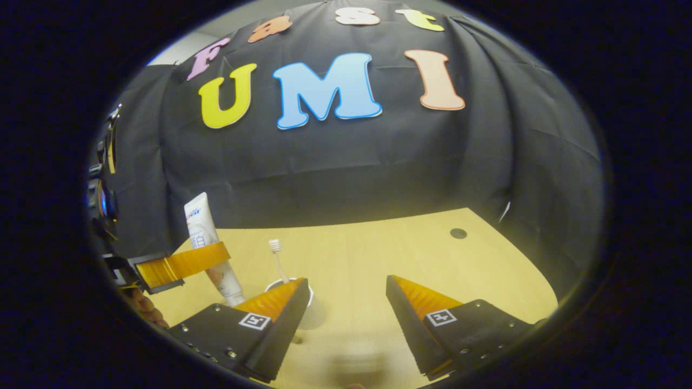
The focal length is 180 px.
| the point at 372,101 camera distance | 48.9 centimeters. |
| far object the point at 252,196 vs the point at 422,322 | The point at 252,196. |
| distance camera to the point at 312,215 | 64.9 centimeters. |
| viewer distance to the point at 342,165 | 57.6 centimeters. |
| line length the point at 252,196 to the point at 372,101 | 60.5 centimeters. |
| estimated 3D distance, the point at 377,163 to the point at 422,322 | 54.7 centimeters. |
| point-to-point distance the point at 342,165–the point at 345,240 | 28.1 centimeters. |
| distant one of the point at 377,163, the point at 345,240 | The point at 377,163. |
